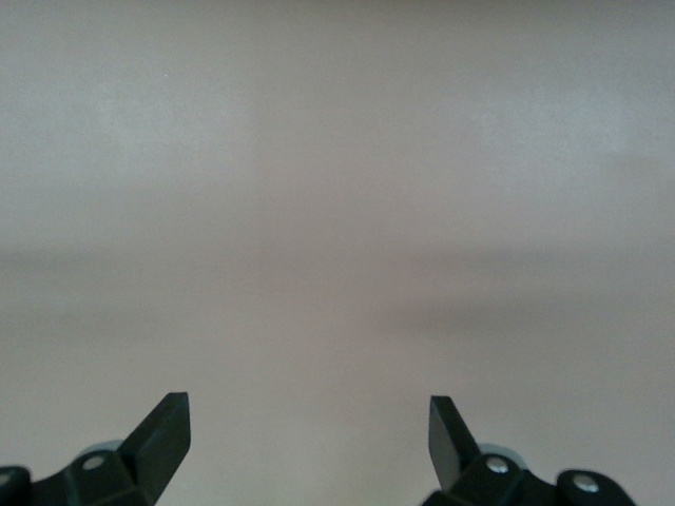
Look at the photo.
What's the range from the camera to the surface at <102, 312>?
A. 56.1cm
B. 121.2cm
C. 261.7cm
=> A
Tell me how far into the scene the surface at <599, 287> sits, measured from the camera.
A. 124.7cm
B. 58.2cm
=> B
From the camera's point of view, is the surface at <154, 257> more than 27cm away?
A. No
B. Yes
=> B
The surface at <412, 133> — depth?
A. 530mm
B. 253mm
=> A
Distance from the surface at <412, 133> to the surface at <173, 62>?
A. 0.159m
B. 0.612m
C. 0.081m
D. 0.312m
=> D
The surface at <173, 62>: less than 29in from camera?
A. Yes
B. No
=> A
